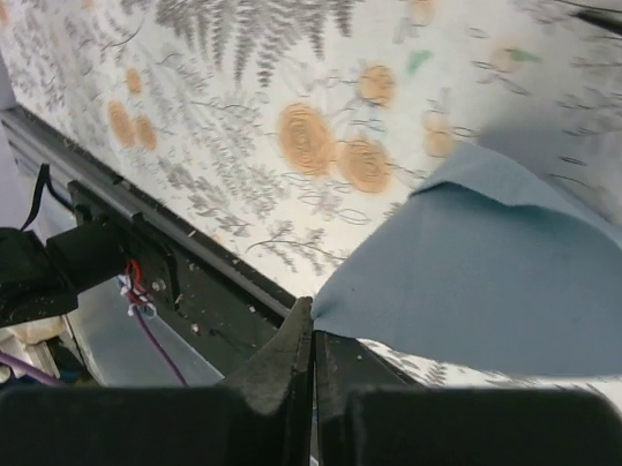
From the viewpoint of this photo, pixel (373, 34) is 0.193 meters away.
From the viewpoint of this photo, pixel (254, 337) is 0.373 meters away.
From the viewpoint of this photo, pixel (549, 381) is 0.197 meters away.
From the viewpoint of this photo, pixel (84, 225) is 0.458 meters away.
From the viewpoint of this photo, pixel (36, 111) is 0.521 meters away.
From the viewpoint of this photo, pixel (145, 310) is 0.531 meters away.
